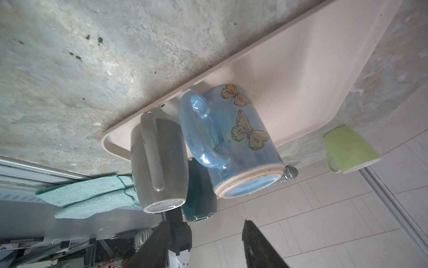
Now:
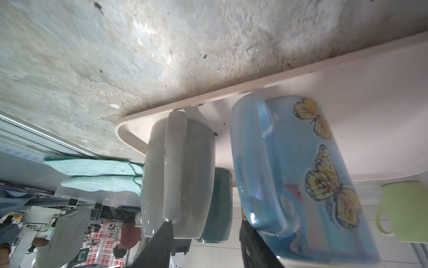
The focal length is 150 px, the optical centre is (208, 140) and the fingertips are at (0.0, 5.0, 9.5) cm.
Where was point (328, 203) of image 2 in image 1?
[244, 140]
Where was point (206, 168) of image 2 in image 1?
[179, 151]
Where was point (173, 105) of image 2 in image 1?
[142, 110]
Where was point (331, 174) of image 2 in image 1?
[245, 125]
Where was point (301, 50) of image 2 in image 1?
[212, 56]
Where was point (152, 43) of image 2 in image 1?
[118, 72]
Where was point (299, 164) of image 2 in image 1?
[227, 125]
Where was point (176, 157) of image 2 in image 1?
[151, 142]
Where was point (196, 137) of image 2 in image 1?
[165, 132]
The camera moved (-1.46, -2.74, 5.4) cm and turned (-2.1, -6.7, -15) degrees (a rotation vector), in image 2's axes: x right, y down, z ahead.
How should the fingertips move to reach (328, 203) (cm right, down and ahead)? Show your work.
Match in image 1: (244, 140)
Lens distortion: small
Without the rotation = (244, 140) rotated by (2.1, 6.7, 15) degrees = (262, 146)
Parallax in x = 262 - 328 = -66 px
Pixels from centre = 262 - 208 = 54 px
Depth = (focal length × move right - pixels from centre × move ahead) / parallax = (150 × (-1.46) - 54 × 5.4) / (-66) = (-219 - 291.6) / (-66) = -510.6 / (-66) = 7.7 cm
Right of the camera ≈ 6.2 cm
Down from the camera ≈ 3.0 cm
Offset = (right, down, depth) - fingertips = (6.2, 3.0, 7.7) - (0.0, 5.0, 9.5) = (6.2, -2.0, -1.8) cm
Would the fingertips close on that exact spot? no
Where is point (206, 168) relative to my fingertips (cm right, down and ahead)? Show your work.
Match in image 1: (179, 151)
Lens distortion: small
Without the rotation = (179, 151) rotated by (2.1, 6.7, 15) degrees = (196, 140)
Parallax in y = 140 - 168 = -28 px
Pixels from centre = 140 - 140 = 0 px
Depth = (focal length × move down - pixels from centre × move ahead) / parallax = (150 × (-2.74) - 0 × 5.4) / (-28) = (-411 - 0) / (-28) = -411 / (-28) = 14.7 cm
Right of the camera ≈ -0.1 cm
Down from the camera ≈ 2.5 cm
Offset = (right, down, depth) - fingertips = (-0.1, 2.5, 14.7) - (0.0, 5.0, 9.5) = (-0.1, -2.5, 5.2) cm
Would the fingertips close on that exact spot? no
